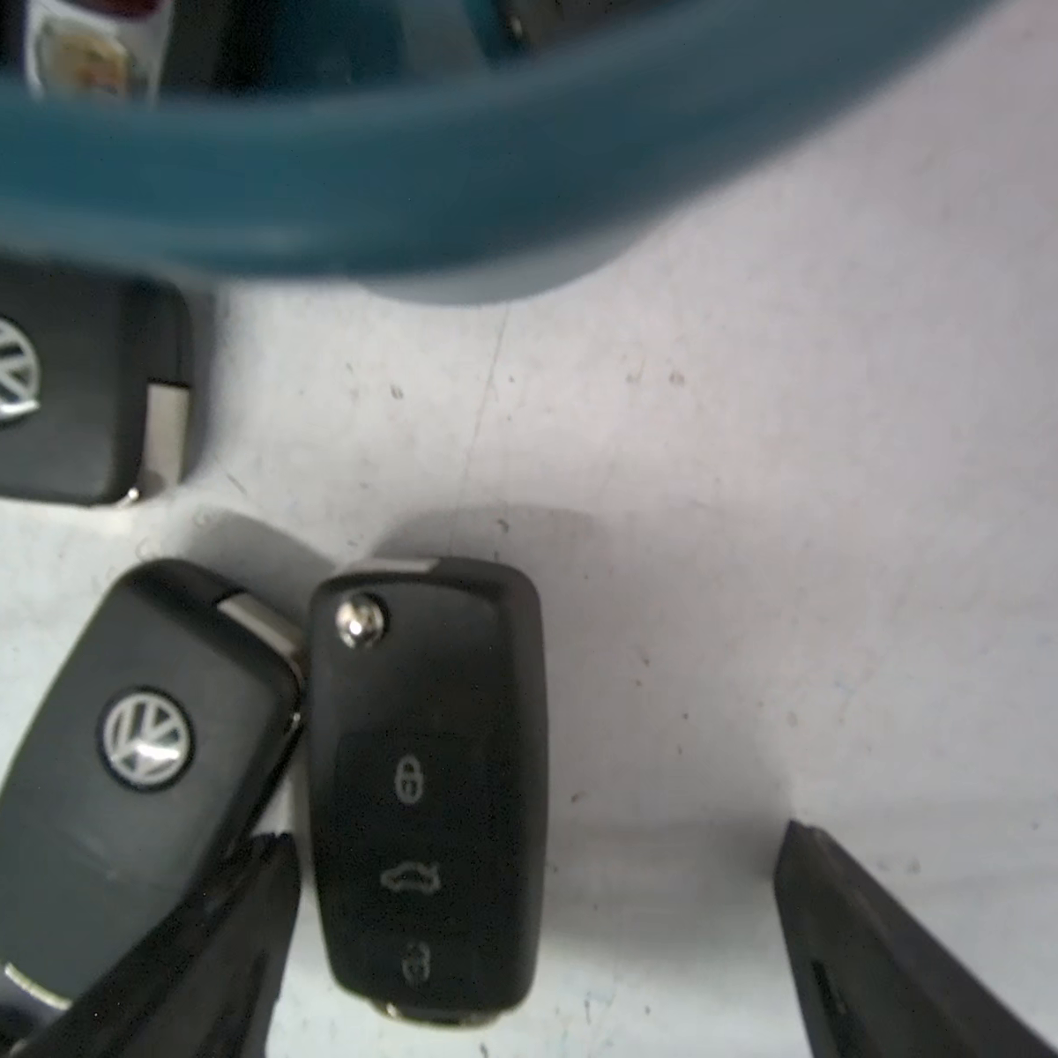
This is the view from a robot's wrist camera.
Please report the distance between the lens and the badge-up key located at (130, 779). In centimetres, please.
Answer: 8.3 cm
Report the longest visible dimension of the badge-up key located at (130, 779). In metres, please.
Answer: 0.064 m
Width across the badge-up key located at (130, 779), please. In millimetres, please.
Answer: 33 mm
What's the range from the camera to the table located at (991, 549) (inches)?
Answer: 3.6 in
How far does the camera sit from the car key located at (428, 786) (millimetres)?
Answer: 79 mm
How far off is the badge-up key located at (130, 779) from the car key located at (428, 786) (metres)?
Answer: 0.042 m
